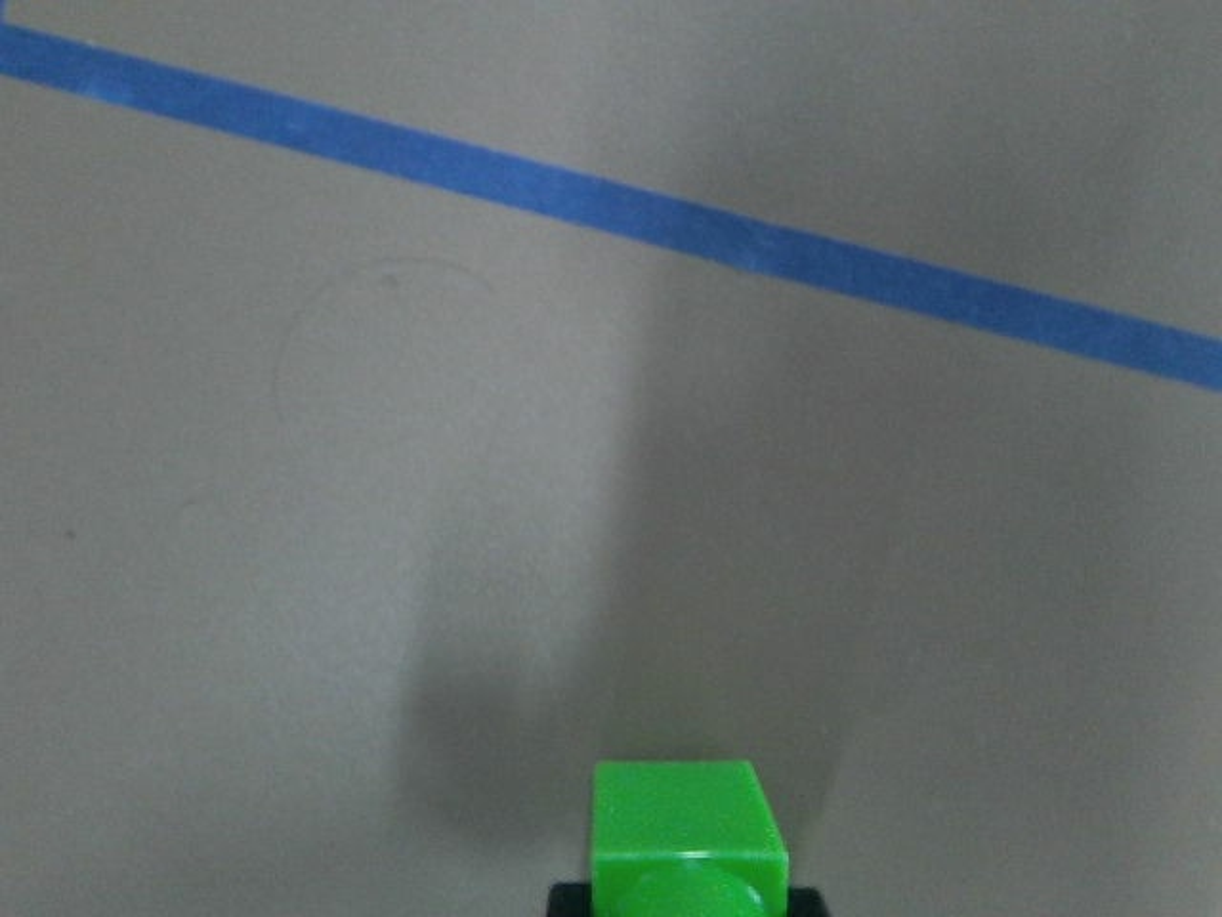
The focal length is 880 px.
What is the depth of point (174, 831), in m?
0.177
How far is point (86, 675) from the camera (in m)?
0.176
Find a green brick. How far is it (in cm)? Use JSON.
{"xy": [688, 833], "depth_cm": 14.4}
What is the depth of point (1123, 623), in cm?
17.8
